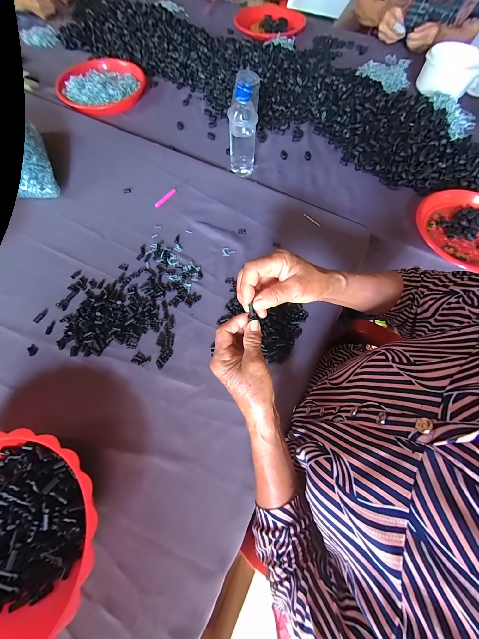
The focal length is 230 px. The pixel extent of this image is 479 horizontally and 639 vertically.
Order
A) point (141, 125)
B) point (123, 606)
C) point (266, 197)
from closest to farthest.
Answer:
point (123, 606) < point (266, 197) < point (141, 125)

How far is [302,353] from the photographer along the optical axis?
1.397ft

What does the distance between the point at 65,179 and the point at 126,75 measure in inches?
19.35

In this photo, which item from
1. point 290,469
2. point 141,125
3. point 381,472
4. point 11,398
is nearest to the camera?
point 381,472

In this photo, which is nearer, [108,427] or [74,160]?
[108,427]

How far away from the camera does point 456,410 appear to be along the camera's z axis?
167 millimetres

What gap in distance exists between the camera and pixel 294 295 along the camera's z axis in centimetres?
26.5

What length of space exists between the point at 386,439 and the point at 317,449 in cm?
7.5

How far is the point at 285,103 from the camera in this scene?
2.216 feet

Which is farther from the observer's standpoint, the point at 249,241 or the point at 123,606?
the point at 249,241

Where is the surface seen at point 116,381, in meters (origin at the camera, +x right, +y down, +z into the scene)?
(-0.211, 0.105, 0.389)

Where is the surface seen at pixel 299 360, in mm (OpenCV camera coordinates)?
(110, 76, 422)

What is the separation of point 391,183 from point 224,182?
430mm

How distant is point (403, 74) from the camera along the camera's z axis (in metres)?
0.781

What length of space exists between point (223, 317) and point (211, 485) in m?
0.267

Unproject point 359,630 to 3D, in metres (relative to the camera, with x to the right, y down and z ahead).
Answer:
(0.086, 0.223, 0.163)

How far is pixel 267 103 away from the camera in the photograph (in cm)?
67.2

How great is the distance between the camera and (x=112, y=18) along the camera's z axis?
0.790 m

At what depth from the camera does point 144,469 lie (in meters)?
0.344

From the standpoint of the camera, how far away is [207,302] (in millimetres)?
445

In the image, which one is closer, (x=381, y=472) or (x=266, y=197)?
(x=381, y=472)

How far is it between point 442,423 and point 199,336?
338 mm

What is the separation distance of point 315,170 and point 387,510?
70.8 centimetres
